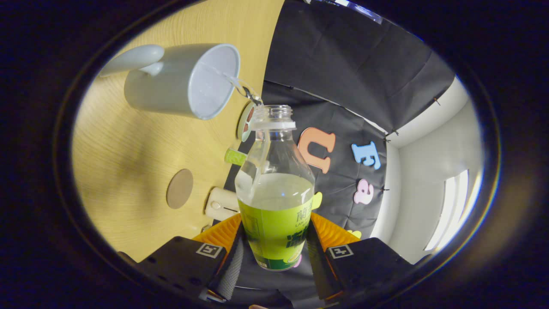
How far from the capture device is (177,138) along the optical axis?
0.731ft

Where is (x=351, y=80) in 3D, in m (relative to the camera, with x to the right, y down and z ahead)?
(0.546, -0.660, 0.756)

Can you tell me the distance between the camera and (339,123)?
3.323ft

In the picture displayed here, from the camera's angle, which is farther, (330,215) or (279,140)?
(330,215)

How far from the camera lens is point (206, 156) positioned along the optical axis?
16.90 inches

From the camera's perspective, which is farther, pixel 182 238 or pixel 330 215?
pixel 330 215

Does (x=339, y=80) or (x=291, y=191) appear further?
(x=339, y=80)

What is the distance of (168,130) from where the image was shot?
0.182 meters

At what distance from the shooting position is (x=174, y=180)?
24.4cm

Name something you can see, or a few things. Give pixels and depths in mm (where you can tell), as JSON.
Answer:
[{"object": "coaster", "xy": [179, 188], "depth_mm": 280}, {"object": "thin clear stream", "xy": [240, 86]}, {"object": "wooden desk", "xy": [128, 154]}, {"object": "bottle", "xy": [274, 189], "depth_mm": 93}, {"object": "cup", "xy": [179, 81]}]

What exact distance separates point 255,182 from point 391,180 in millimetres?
1658

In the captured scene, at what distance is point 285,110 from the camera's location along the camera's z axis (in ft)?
0.332

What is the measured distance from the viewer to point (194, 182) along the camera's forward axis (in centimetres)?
37.3

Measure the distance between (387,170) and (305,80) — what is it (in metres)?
1.291

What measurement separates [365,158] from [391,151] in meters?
0.588

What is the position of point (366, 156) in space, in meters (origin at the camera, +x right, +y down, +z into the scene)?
(0.797, -0.015, 1.062)

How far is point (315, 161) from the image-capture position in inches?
36.13

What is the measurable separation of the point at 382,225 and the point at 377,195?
491mm
